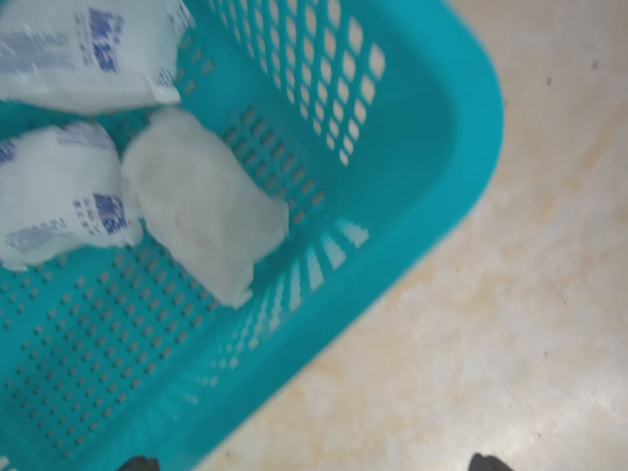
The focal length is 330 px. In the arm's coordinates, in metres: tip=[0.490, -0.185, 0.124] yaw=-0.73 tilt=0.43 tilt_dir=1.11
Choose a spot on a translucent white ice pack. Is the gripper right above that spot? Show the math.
Translucent white ice pack: pixel (86, 35)
Going straight down, the gripper lands at: (321, 352)
Error right in the image ≈ -0.110 m
Error up in the image ≈ 0.155 m
Image right, in the arm's axes = (cos(yaw), sin(yaw)) = (cos(-0.73), sin(-0.73)) = (0.745, -0.667)
Image up, in the arm's axes = (-sin(yaw), cos(yaw)) = (0.667, 0.745)
Move = error right * image right + error up * image up = -0.110 * (0.745, -0.667) + 0.155 * (0.667, 0.745) = (0.021, 0.189) m
New position = tip + move = (0.490, -0.185) + (0.021, 0.189) = (0.511, 0.004) m
Length of the move = sqrt(0.021^2 + 0.189^2) = 0.190 m
Lined up (within 0.02 m)? 0.190 >= 0.02, so no
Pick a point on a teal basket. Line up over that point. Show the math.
Teal basket: pixel (2, 382)
Going straight down, the gripper lands at: (321, 352)
Error right in the image ≈ -0.222 m
Error up in the image ≈ -0.026 m
Image right, in the arm's axes = (cos(yaw), sin(yaw)) = (cos(-0.73), sin(-0.73)) = (0.745, -0.667)
Image up, in the arm's axes = (-sin(yaw), cos(yaw)) = (0.667, 0.745)
Move = error right * image right + error up * image up = -0.222 * (0.745, -0.667) + (-0.026) * (0.667, 0.745) = (-0.183, 0.129) m
New position = tip + move = (0.490, -0.185) + (-0.183, 0.129) = (0.307, -0.056) m
Length of the move = sqrt((-0.183)^2 + 0.129^2) = 0.224 m
Lined up before moving (within 0.02 m)? 0.224 >= 0.02, so no
